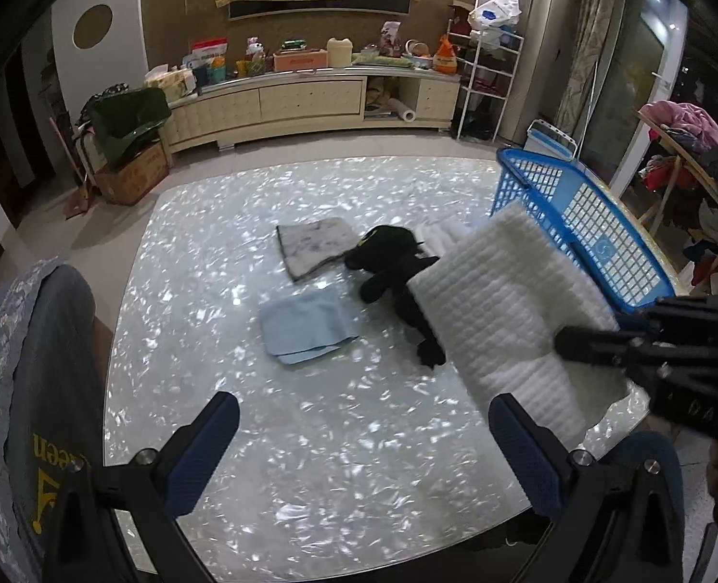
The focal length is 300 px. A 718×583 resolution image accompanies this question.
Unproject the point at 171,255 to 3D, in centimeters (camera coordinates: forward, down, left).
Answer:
(34.9, -5.4, 26.1)

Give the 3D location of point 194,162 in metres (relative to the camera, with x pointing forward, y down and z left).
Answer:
(1.327, -0.722, 0.902)

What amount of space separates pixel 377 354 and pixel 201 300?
0.21 m

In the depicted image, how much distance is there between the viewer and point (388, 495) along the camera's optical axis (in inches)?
8.02

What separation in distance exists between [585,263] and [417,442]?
0.726 ft

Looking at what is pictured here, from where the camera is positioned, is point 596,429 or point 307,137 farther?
point 307,137

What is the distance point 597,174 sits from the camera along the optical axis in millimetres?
1542

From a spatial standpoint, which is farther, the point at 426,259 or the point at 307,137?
the point at 307,137

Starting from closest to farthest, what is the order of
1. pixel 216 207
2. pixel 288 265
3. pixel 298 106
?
pixel 288 265, pixel 216 207, pixel 298 106

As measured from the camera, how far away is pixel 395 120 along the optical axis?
152.6 centimetres

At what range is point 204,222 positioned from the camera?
1.279ft

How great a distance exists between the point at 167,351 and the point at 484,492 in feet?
1.14

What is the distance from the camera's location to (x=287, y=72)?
1135mm

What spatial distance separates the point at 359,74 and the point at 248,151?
0.71 meters

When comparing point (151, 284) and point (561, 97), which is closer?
point (151, 284)

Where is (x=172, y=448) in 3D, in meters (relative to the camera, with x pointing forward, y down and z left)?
(0.064, 0.045, 0.055)

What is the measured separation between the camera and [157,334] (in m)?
0.28

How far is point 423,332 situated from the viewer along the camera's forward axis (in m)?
0.28

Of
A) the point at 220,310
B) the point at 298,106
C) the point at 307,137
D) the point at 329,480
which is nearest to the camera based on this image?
the point at 329,480

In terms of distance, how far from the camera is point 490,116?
164.3 cm

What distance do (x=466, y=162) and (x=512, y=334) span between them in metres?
0.54

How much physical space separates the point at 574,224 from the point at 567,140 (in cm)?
185.2

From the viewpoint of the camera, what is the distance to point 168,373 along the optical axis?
252mm
